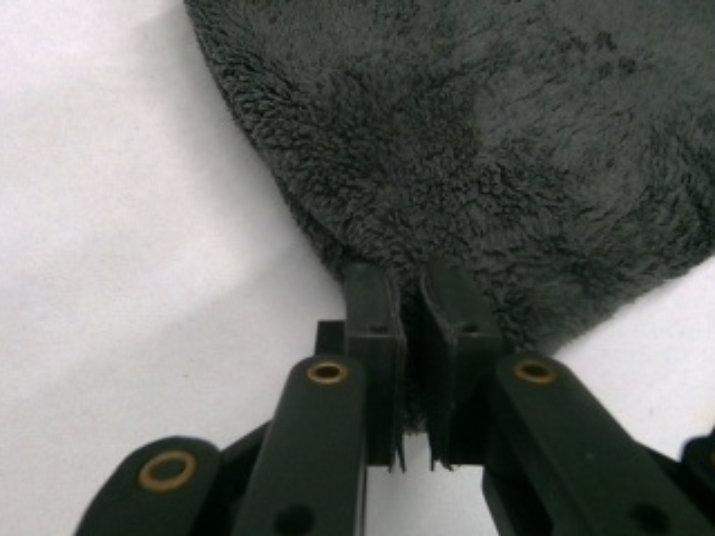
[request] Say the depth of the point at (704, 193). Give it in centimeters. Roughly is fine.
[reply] 15 cm
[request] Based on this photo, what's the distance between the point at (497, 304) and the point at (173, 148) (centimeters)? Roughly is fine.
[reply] 9 cm
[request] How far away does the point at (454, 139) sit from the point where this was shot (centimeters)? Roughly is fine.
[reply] 12 cm
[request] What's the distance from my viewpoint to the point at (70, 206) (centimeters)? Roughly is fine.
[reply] 11 cm
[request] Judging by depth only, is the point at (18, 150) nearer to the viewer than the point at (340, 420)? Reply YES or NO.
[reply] NO
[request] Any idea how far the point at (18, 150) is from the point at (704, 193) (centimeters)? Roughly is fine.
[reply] 19 cm
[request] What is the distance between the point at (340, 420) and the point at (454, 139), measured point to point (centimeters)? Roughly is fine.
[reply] 9 cm
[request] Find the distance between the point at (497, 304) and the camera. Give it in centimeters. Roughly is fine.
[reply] 11 cm
